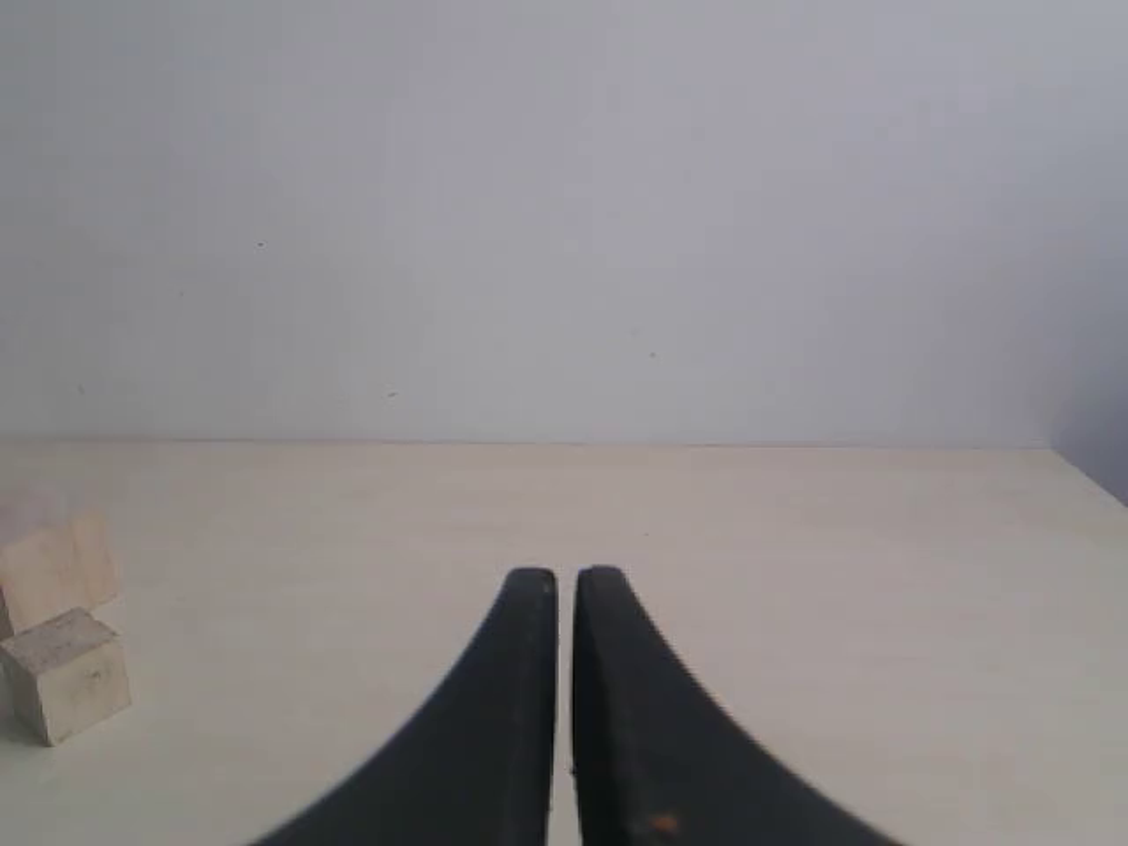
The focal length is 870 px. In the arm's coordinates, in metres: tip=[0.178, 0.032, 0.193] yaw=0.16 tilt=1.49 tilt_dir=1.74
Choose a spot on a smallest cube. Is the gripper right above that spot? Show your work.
Smallest cube: at (67, 674)
Going straight down, the gripper lands: below the image
Offset right in the image ≈ -0.221 m
Offset up in the image ≈ 0.211 m
Image right, in the arm's axes = (cos(yaw), sin(yaw)) = (cos(0.16), sin(0.16)) = (0.987, 0.159)
Image up, in the arm's axes = (-sin(yaw), cos(yaw)) = (-0.159, 0.987)
Move = offset right × image right + offset up × image up = -0.221 × (0.987, 0.159) + 0.211 × (-0.159, 0.987) = (-0.252, 0.173) m
New position = tip + move = (0.178, 0.032) + (-0.252, 0.173) = (-0.074, 0.205) m
Length of the move = √((-0.252)² + 0.173²) = 0.306 m
Lined up (within 0.02 m)? 0.306 ≥ 0.02, so no
